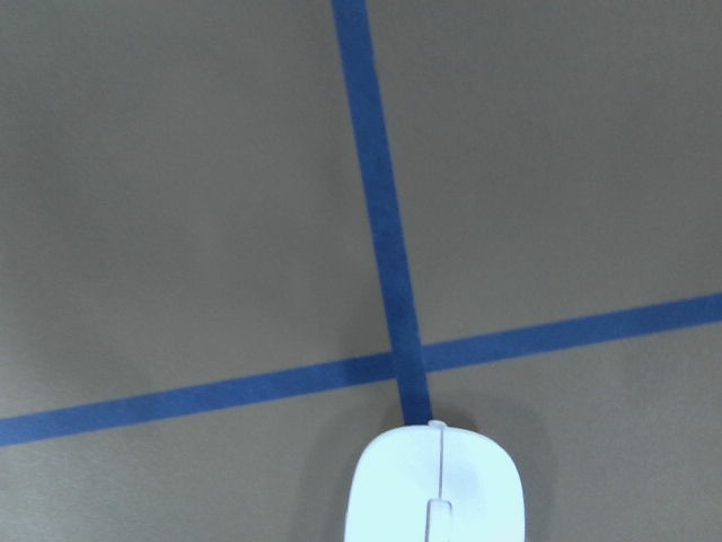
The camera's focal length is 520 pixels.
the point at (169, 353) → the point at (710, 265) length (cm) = 18.5
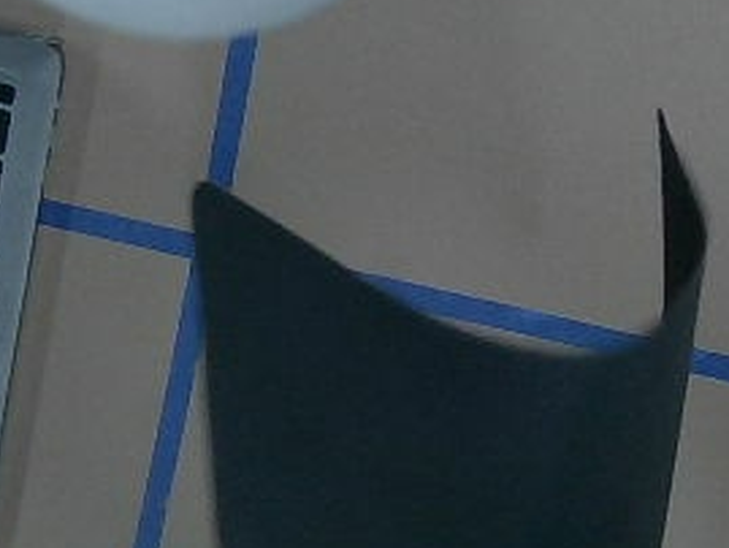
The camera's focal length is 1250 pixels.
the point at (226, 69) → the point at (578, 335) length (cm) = 16.6
